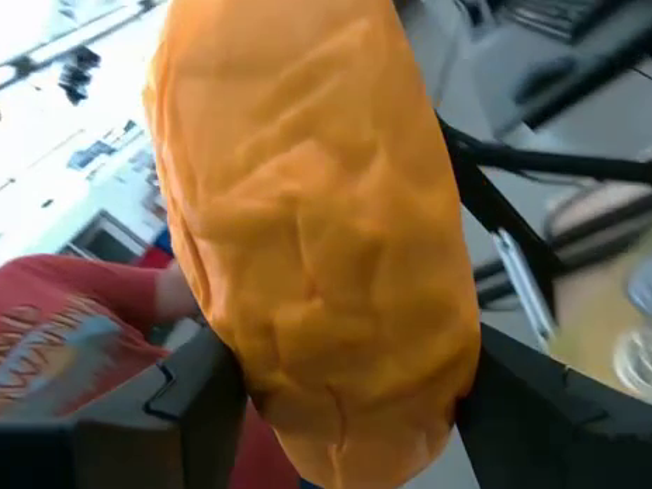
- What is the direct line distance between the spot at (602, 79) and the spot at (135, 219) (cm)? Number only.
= 377.6
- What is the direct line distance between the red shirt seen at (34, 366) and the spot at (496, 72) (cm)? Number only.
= 116.6
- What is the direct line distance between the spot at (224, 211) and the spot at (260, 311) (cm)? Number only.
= 1.9
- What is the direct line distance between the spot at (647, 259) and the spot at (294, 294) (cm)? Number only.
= 51.8
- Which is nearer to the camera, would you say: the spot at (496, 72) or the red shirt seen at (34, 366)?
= red shirt seen at (34, 366)
